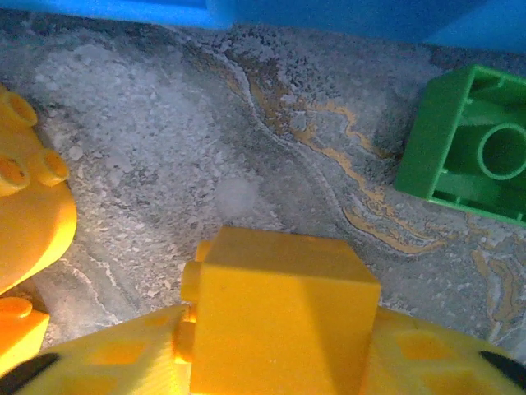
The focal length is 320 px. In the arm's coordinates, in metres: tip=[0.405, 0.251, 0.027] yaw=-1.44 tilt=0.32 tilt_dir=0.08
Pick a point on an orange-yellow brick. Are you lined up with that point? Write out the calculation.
Orange-yellow brick: pixel (283, 296)
Going straight down, the gripper lands at: (267, 319)
Offset right in the picture ≈ 0.004 m
Offset up in the picture ≈ 0.016 m
Picture right, in the arm's axes = (cos(yaw), sin(yaw)) = (cos(-1.44), sin(-1.44)) = (0.130, -0.991)
Picture up, in the arm's axes = (-sin(yaw), cos(yaw)) = (0.991, 0.130)
Move = offset right × picture right + offset up × picture up = 0.004 × (0.130, -0.991) + 0.016 × (0.991, 0.130) = (0.016, -0.002) m
Target = tip + move = (0.405, 0.251) + (0.016, -0.002) = (0.421, 0.249) m
Length of the move = √(0.016² + (-0.002)²) = 0.016 m
Lined up (within 0.02 m)? 0.016 < 0.02, so yes
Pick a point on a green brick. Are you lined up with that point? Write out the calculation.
Green brick: pixel (472, 148)
Going straight down, the gripper lands at: (267, 319)
Offset right in the picture ≈ 0.049 m
Offset up in the picture ≈ 0.047 m
Picture right, in the arm's axes = (cos(yaw), sin(yaw)) = (cos(-1.44), sin(-1.44)) = (0.130, -0.991)
Picture up, in the arm's axes = (-sin(yaw), cos(yaw)) = (0.991, 0.130)
Move = offset right × picture right + offset up × picture up = 0.049 × (0.130, -0.991) + 0.047 × (0.991, 0.130) = (0.053, -0.042) m
Target = tip + move = (0.405, 0.251) + (0.053, -0.042) = (0.458, 0.209) m
Length of the move = √(0.053² + (-0.042)²) = 0.068 m
Lined up (within 0.02 m)? 0.068 ≥ 0.02, so no
